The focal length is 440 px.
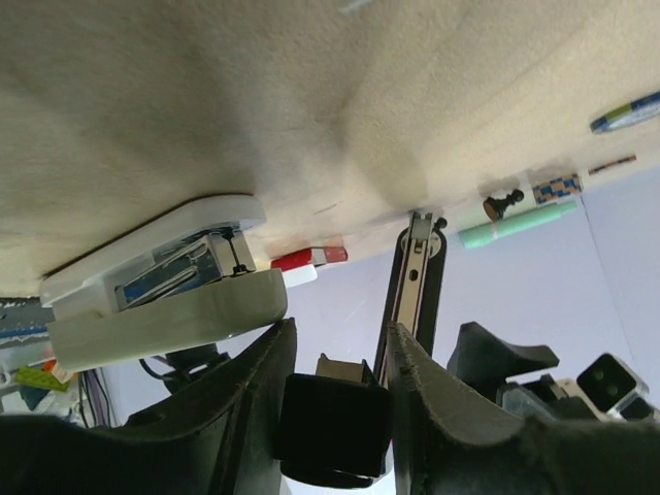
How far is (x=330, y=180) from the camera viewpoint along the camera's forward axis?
0.502ft

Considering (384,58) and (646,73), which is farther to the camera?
(646,73)

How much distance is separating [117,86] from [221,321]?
7.8 cm

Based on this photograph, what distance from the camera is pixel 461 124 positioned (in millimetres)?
128

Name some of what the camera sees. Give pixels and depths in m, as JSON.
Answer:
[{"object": "stapler", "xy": [332, 423], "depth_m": 0.108}]

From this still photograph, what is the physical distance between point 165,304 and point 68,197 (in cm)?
4.9

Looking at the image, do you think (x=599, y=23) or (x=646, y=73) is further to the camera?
(x=646, y=73)

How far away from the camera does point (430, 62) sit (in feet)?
0.269

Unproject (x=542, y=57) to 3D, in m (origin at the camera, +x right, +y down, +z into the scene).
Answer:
(0.046, -0.041, 0.093)

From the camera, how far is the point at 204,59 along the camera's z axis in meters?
0.063

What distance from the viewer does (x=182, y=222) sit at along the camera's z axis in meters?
0.129

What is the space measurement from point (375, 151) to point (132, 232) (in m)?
0.080

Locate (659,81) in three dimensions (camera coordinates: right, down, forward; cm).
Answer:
(11.2, -5.6, 14.2)

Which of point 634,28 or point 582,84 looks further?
point 582,84

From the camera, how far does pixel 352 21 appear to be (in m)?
0.063

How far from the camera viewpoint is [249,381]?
91 millimetres

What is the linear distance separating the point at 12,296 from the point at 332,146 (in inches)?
6.49

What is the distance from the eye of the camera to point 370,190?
19.0 cm
